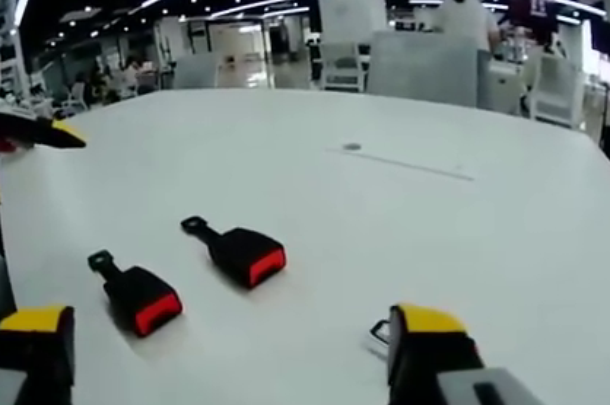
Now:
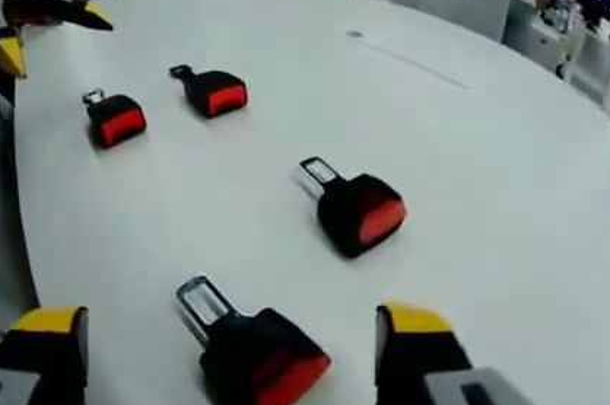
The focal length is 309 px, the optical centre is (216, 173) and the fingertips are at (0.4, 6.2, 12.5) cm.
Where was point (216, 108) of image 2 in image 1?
[256, 277]
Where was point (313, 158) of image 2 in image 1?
[380, 322]
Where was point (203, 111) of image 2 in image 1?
[240, 280]
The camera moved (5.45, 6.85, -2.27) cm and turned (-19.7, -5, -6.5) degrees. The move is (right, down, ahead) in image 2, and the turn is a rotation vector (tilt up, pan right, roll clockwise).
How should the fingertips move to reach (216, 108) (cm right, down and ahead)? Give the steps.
Same point in image 1: (256, 277)
Lens distortion: too large to triangulate
Depth: about 30.8 cm
Right of the camera = (x - centre x) * depth / focal length = (216 - 216) * 30.8 / 309 = 0.0 cm
Down from the camera = (y - centre y) * depth / focal length = (108 - 173) * 30.8 / 309 = -6.5 cm
Offset = (right, down, depth) - fingertips = (0.0, -6.5, 30.8) - (0.4, 6.2, 12.5) = (-0.4, -12.7, 18.3) cm
Is that point where the fingertips would close? no
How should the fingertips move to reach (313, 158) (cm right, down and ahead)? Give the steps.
Same point in image 1: (380, 322)
Lens distortion: too large to triangulate
Depth: about 24.9 cm
Right of the camera: about 8.0 cm
Down from the camera: about -1.3 cm
Offset = (right, down, depth) - fingertips = (8.0, -1.3, 24.9) - (0.4, 6.2, 12.5) = (7.6, -7.5, 12.4) cm
Is that point where the fingertips would close? no
